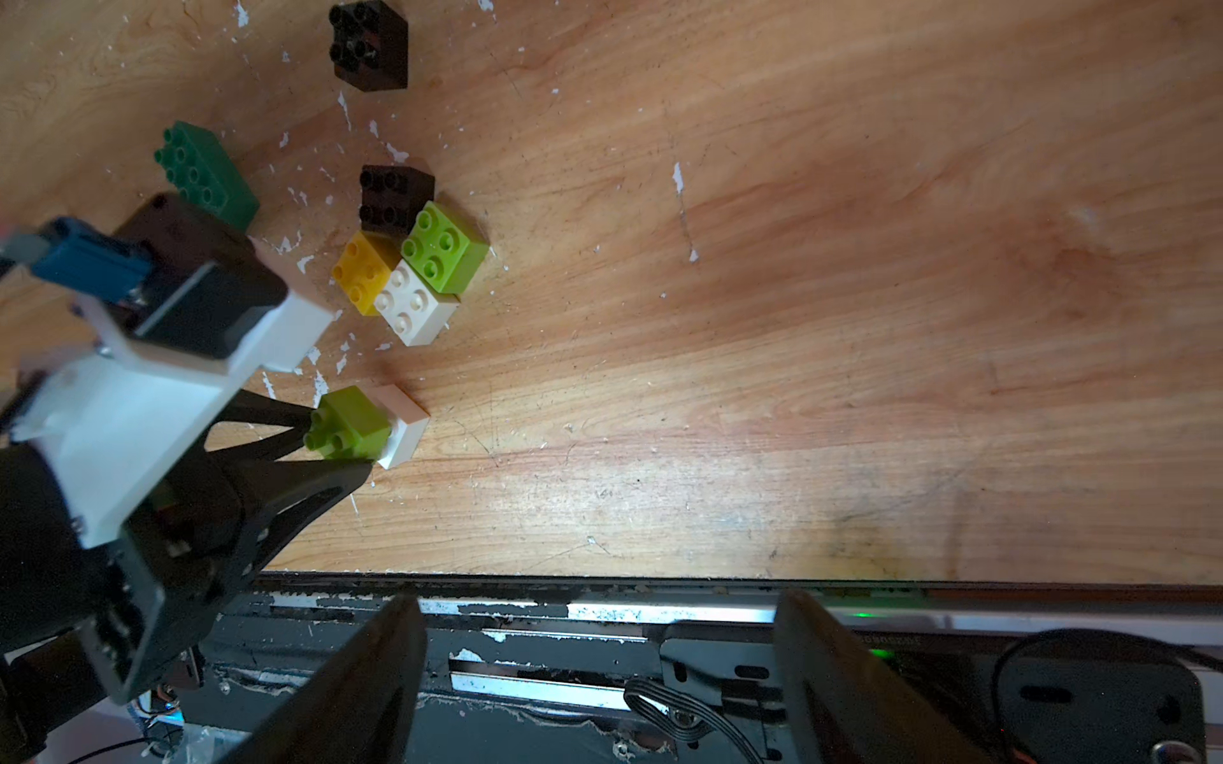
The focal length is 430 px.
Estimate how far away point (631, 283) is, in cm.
20.6
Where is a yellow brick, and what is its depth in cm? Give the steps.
Pixel: (367, 263)
Edge pixels: (350, 300), (378, 236)
Size in the image = sqrt((378 - 350)**2 + (300 - 236)**2) = 70 px
Physical size ~ 3.7 cm
Depth = focal length * physical size / size in the image = 430 * 3.7 / 70 = 22.7 cm
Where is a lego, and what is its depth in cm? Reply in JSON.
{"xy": [193, 157], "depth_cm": 26.4}
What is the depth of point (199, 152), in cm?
26.4
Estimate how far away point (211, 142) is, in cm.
27.5
